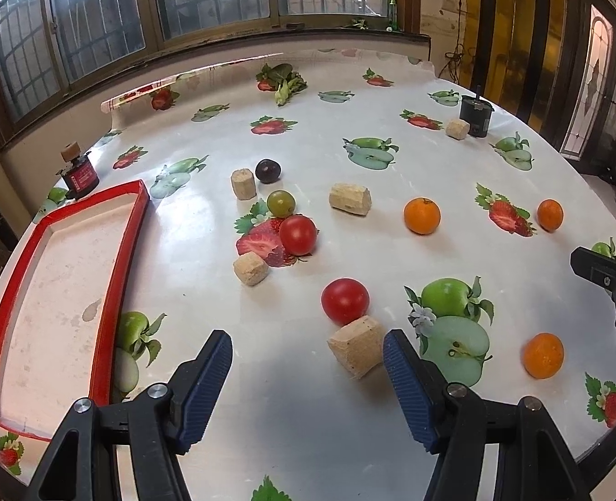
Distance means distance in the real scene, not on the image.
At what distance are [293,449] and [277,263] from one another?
14.6cm

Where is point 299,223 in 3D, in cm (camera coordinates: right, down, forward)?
(-0.7, -2.2, 22.8)

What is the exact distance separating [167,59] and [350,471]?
1.556m

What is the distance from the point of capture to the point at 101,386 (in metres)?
0.140

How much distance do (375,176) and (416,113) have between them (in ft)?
0.859

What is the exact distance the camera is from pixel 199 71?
19.42 inches

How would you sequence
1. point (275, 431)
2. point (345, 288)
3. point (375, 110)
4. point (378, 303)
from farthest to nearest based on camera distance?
point (375, 110)
point (378, 303)
point (345, 288)
point (275, 431)

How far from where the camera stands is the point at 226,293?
216 mm

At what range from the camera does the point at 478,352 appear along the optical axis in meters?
0.168

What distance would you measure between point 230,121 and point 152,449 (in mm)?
514

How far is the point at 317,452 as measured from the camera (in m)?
0.135

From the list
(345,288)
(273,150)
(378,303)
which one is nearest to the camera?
(345,288)

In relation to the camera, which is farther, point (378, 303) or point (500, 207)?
point (500, 207)

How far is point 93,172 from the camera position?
361mm

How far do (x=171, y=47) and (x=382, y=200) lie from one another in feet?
4.873

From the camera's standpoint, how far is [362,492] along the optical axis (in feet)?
0.378

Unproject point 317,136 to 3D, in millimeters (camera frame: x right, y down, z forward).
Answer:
(14, -168, 389)

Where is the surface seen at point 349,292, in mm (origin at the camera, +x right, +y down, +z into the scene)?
(27, 27, 180)

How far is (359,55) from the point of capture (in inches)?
23.05

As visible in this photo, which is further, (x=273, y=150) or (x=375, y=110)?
(x=375, y=110)

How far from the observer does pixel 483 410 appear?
5.9 centimetres

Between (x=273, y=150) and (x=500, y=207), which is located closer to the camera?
(x=500, y=207)

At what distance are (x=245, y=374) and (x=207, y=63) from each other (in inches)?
55.71
